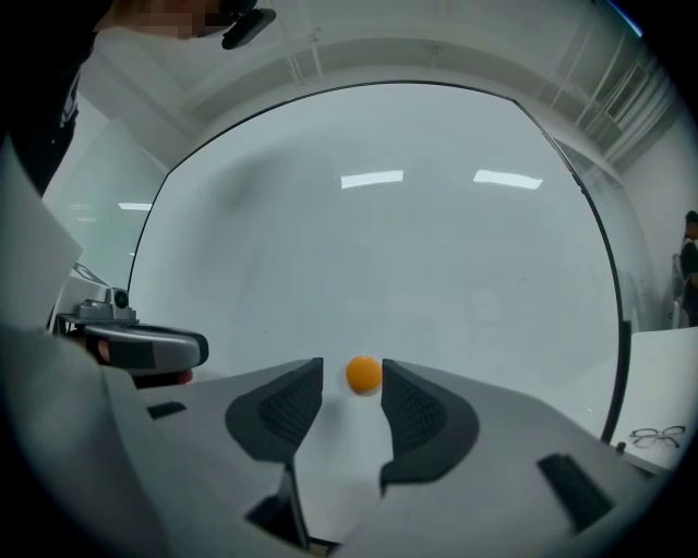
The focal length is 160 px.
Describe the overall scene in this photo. A fisheye view looks past a gripper's two dark-tipped jaws at a glossy white surface with a dark edge, with a small bright item between the jaw tips. Another grey device is held at the left, and a person stands in the background at the far right. The room has pale walls and pipes along the ceiling.
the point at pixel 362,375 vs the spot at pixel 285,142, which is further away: the spot at pixel 285,142
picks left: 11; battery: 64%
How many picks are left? 11 picks
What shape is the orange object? The orange object is round.
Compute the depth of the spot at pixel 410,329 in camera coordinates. ~5.2 inches
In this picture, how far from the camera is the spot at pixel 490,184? ~5.8 inches
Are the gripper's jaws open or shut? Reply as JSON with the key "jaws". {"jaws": "open"}
